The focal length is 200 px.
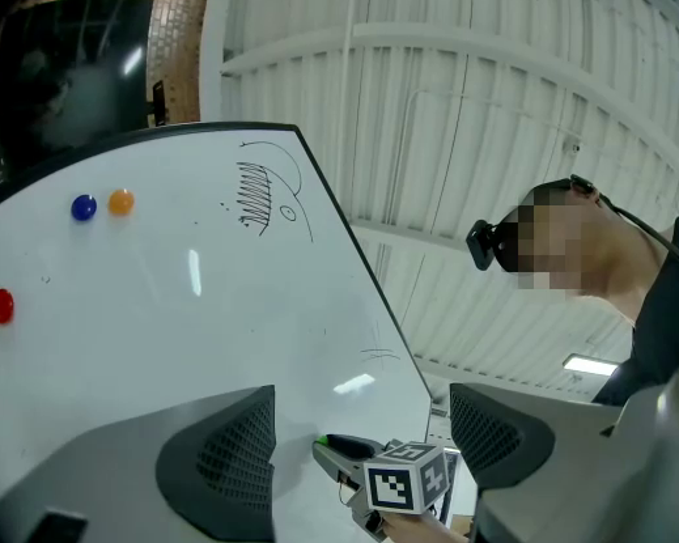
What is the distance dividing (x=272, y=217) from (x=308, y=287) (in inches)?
5.40

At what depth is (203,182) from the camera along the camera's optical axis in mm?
249

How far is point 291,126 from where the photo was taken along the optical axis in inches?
17.03

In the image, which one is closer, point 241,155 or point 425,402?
point 241,155

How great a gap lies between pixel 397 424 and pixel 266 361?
496 millimetres

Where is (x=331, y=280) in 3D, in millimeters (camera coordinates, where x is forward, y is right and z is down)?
(421, -17, 19)

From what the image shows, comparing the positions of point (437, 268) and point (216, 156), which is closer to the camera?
point (216, 156)

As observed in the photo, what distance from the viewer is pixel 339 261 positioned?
46.3cm

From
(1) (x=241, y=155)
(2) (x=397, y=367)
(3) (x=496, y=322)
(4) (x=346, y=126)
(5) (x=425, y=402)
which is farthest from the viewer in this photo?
(3) (x=496, y=322)

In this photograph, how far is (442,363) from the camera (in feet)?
7.540

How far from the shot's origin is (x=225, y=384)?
0.208m

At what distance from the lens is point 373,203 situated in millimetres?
1635

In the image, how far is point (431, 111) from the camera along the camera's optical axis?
1.096m

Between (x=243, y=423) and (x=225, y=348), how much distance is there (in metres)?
0.204

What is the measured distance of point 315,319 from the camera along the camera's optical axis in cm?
35.6

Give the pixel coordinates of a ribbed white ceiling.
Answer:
[474, 113]

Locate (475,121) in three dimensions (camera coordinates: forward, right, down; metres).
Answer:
(0.993, 0.881, -1.065)

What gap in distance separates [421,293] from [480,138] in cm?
146.5
